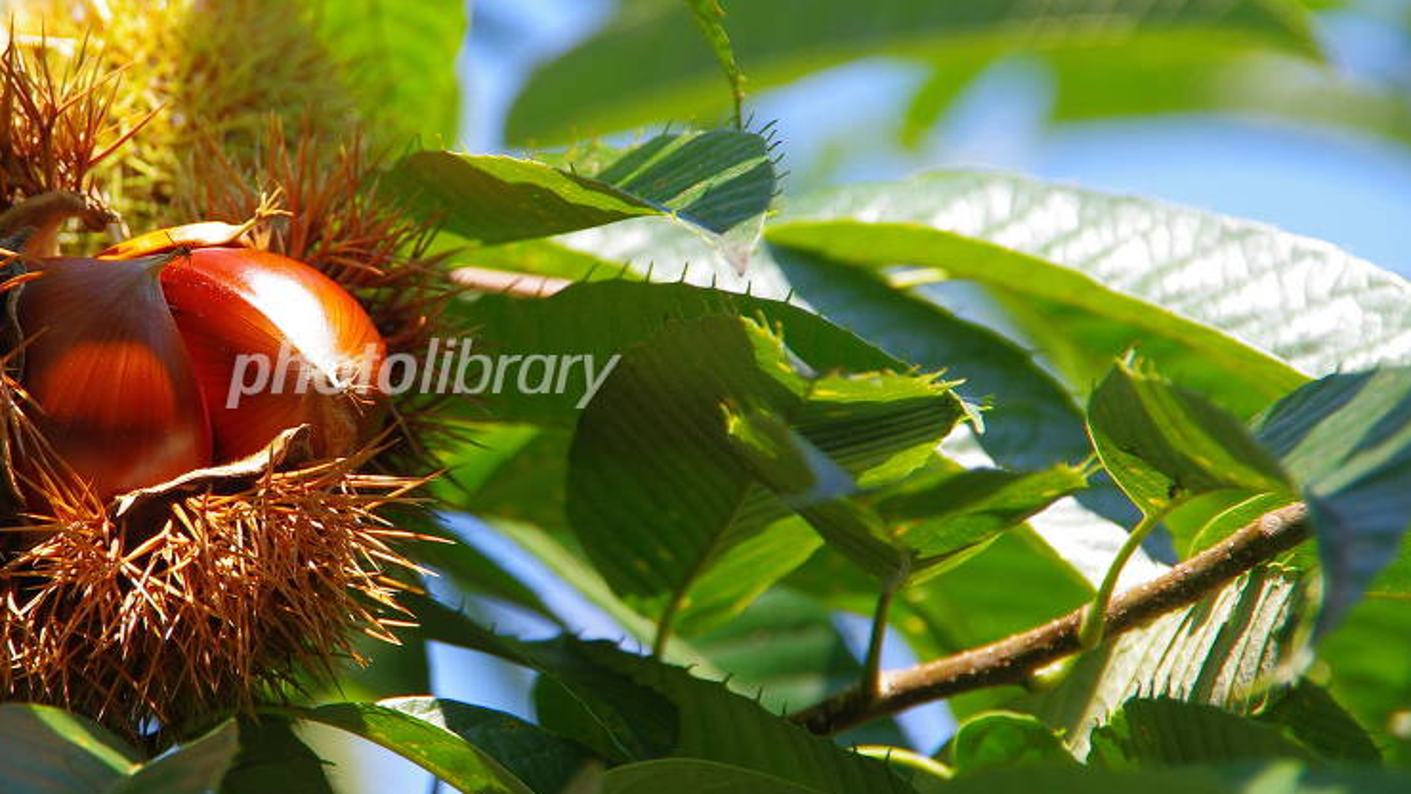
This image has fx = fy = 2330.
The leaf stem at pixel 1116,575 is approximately 0.002 meters in width.
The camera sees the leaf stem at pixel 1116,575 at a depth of 0.239 meters.
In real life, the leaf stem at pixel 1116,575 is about 0.019 meters long.
